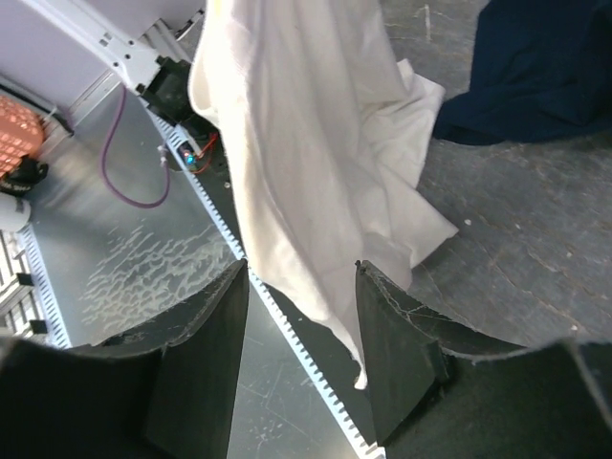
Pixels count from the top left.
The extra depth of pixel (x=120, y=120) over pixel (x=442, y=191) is 10.1in.
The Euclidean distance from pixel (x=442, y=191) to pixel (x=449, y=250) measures 3.0in.
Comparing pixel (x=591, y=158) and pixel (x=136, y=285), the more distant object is pixel (x=136, y=285).
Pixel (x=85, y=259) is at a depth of 26.6in.
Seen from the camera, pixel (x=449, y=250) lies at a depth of 18.1in.
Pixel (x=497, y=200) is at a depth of 17.9in.
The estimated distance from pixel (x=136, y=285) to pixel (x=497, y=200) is 22.0in.
